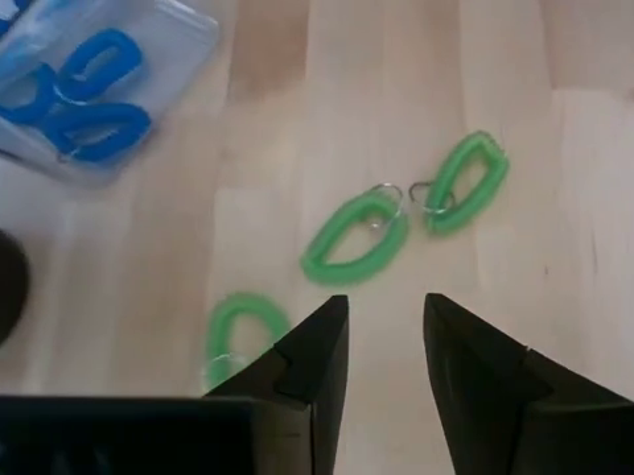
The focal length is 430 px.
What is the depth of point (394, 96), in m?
0.263
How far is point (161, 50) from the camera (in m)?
0.279
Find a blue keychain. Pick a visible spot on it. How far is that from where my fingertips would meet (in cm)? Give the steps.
Where the fingertips would meet: pixel (389, 317), depth ≈ 11.0 cm
Blue keychain: pixel (79, 87), depth ≈ 26.0 cm
Forward = object depth - fingertip depth = 26.0 - 11.0 = 15.0 cm
Right of the fingertips ≈ -17.6 cm
Down from the fingertips ≈ -11.4 cm
Total distance = √(forward² + right² + down²) = √(15.0² + (-17.6)² + (-11.4)²) = 25.8 cm
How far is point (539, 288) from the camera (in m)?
0.227
